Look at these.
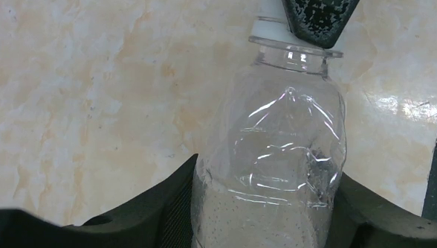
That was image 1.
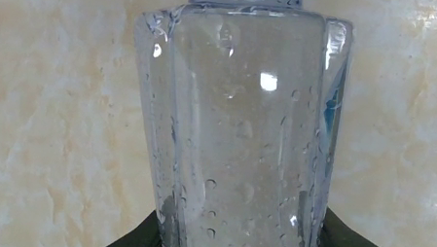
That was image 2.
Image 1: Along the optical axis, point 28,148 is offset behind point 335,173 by 20.8 cm.
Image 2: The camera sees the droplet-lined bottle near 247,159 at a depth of 8.5 cm.
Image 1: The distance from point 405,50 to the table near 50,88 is 30.0 cm.
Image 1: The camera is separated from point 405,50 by 21.2 cm.
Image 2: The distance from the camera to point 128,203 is 29.1 cm.
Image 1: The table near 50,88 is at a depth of 31.0 cm.
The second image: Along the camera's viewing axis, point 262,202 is 8.6 cm out.
